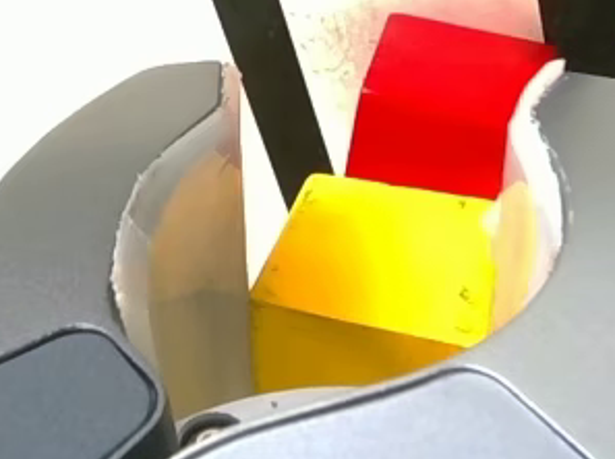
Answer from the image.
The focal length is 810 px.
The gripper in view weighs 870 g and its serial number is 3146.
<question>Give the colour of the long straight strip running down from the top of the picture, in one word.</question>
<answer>Black</answer>
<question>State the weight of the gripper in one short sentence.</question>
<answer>The gripper weighs 870 g.</answer>
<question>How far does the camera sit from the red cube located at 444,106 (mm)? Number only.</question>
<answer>168</answer>
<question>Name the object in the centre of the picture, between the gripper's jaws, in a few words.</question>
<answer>A yellow cube</answer>
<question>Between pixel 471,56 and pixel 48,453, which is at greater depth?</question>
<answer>pixel 471,56</answer>
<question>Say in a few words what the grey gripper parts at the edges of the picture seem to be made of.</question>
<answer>Plastic, by the look of it</answer>
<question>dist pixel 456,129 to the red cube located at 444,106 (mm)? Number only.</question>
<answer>5</answer>
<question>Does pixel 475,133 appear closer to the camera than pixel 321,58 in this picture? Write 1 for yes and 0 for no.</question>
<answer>1</answer>
